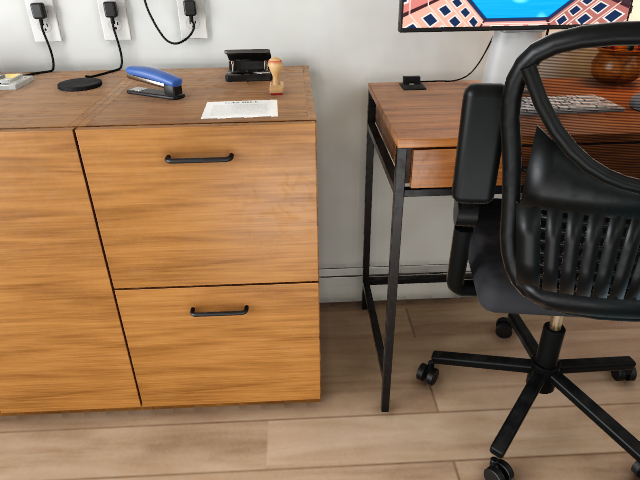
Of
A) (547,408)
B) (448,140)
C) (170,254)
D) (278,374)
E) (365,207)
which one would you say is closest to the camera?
(448,140)

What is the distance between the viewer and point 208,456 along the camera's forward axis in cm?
130.6

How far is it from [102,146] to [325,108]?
70.4 cm

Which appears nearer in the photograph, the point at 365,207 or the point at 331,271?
the point at 365,207

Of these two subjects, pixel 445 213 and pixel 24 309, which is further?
pixel 445 213

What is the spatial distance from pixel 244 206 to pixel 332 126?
575 mm

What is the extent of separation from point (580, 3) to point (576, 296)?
0.71 m

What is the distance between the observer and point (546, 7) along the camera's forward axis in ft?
4.04

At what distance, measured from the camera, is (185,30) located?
1399 millimetres

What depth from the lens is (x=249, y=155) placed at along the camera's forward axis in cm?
102.6

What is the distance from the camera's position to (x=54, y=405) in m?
1.32

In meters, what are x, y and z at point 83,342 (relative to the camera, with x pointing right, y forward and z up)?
(-0.545, 1.230, -0.236)

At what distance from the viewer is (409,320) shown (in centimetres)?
175.8

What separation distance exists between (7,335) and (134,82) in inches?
25.96

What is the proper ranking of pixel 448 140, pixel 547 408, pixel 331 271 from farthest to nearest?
pixel 331 271 > pixel 547 408 > pixel 448 140

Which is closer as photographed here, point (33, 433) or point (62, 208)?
point (62, 208)

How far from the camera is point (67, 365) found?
4.137 ft

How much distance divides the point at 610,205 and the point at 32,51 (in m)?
1.42

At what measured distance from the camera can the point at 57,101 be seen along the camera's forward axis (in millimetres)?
1156

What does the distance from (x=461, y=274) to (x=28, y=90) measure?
107.1 centimetres

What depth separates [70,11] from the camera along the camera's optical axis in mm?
1372

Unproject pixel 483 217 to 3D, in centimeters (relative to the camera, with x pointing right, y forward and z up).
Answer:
(39.7, 129.5, 5.5)

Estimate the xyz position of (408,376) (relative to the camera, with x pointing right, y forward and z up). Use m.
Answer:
(0.255, 1.534, -0.393)
